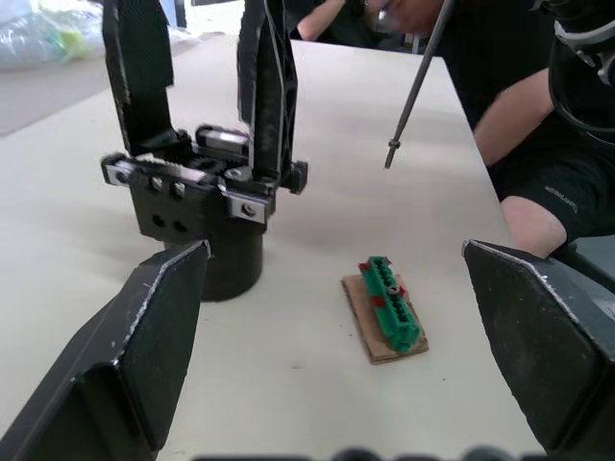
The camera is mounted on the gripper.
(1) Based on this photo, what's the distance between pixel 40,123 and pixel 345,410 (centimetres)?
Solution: Around 36.1 centimetres, point to point.
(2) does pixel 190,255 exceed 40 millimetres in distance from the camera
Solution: Yes
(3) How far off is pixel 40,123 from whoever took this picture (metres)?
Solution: Estimated at 0.338 metres.
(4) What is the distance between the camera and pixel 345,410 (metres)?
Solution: Pixel 345,410 sits about 0.140 metres away.
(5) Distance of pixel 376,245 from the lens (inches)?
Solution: I'd say 8.8 inches.
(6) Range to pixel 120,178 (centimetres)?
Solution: That's 15.0 centimetres.
